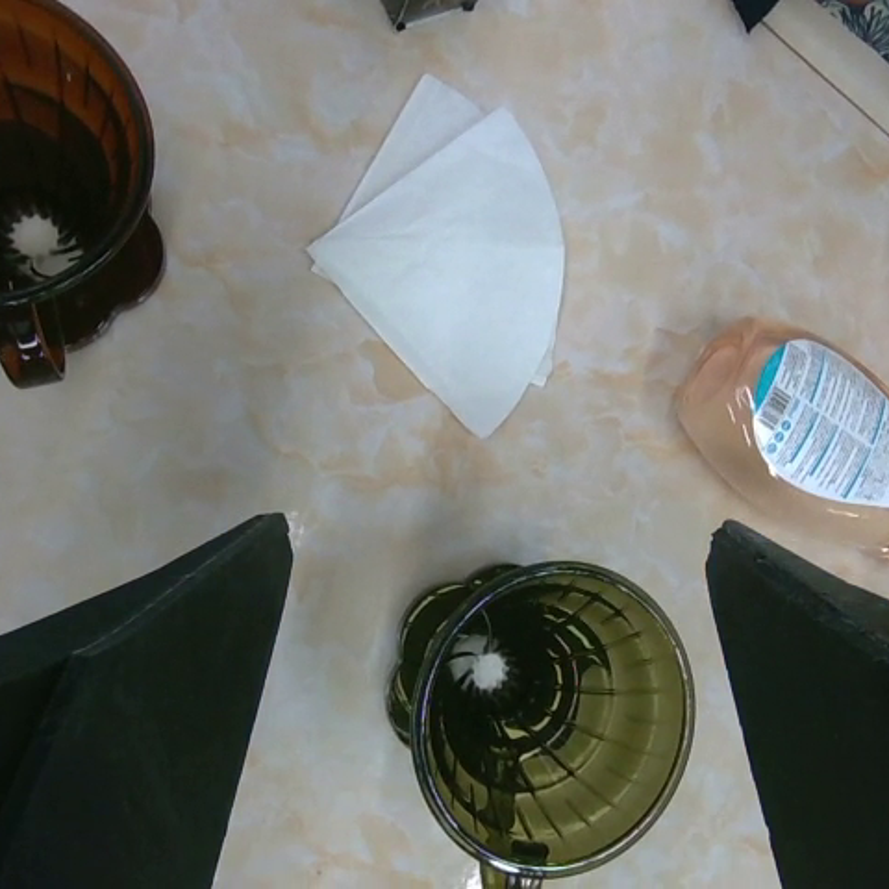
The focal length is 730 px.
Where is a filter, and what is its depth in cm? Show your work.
Location: (452, 278)
Edge pixels: (376, 154), (555, 342)
Apparent size = sqrt((555 - 376)**2 + (342 - 154)**2) = 260 px
Real size ~ 12.0 cm
Distance from the camera = focal length * real size / apparent size = 730 * 12.0 / 260 = 33.7 cm
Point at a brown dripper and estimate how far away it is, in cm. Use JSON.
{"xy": [8, 158], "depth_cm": 26.4}
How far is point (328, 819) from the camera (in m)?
0.298
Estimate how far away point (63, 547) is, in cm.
27.8
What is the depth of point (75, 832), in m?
0.077
